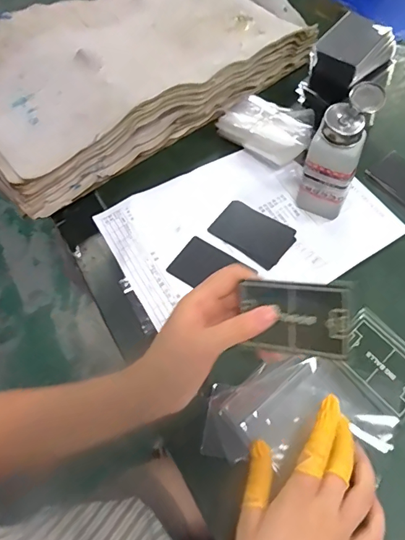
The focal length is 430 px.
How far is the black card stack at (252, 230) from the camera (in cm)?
48.8
